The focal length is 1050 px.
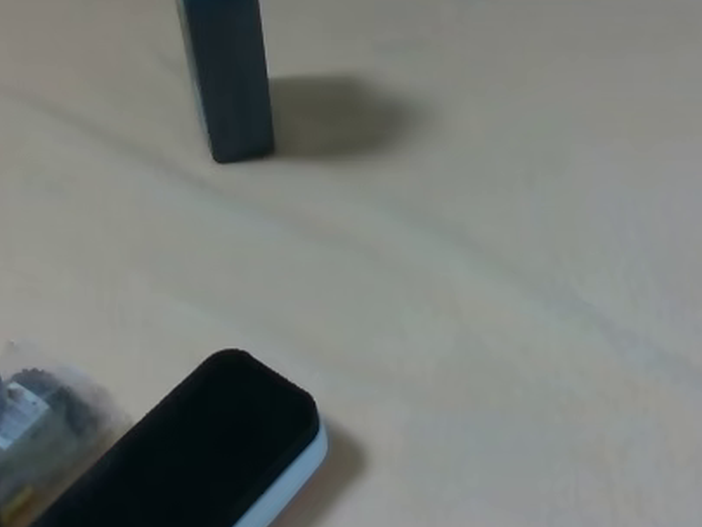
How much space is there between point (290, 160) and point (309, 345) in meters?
0.123

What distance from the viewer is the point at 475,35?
1.992 ft

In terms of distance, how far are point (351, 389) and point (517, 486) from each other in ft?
0.263

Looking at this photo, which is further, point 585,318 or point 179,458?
point 585,318

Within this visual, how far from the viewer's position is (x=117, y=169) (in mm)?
539

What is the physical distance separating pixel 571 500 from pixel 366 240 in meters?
0.161

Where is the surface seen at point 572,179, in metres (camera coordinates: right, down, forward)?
(0.110, -0.042, 0.524)

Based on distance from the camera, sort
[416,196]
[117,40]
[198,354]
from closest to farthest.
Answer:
[198,354], [416,196], [117,40]

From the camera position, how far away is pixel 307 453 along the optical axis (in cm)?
39.7

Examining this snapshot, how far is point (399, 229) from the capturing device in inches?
19.89

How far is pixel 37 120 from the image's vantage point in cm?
56.4

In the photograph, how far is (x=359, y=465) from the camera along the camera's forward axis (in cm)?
41.4

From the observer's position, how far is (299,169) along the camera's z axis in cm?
53.8

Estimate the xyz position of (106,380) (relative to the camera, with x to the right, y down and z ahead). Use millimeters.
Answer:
(-102, 49, 445)

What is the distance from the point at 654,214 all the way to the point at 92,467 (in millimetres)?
284

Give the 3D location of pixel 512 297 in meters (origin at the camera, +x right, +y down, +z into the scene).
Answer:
(0.073, 0.015, 0.474)

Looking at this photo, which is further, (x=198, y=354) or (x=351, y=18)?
(x=351, y=18)

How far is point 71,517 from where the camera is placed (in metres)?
0.373

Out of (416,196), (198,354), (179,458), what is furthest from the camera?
(416,196)

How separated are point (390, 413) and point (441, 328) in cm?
5.1

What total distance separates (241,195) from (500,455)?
19.2 centimetres

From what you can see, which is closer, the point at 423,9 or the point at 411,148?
the point at 411,148

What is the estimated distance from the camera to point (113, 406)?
0.435 meters
